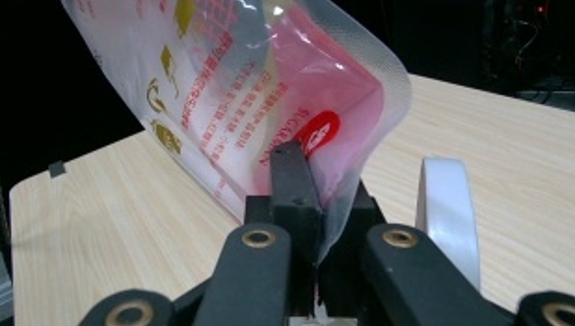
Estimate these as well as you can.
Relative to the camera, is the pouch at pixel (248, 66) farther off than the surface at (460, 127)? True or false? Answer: false
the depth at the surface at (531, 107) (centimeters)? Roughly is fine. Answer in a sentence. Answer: Relative to the camera, the surface at (531, 107) sits at a depth of 50 cm.
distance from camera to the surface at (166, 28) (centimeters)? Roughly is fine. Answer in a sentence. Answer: The depth of the surface at (166, 28) is 13 cm.
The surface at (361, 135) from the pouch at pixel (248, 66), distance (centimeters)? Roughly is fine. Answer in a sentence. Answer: In the real scene, the surface at (361, 135) and the pouch at pixel (248, 66) are separated by 4 cm, point to point.
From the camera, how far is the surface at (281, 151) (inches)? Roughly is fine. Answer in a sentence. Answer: The surface at (281, 151) appears at a camera distance of 4 in.
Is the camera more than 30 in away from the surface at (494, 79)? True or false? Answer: true
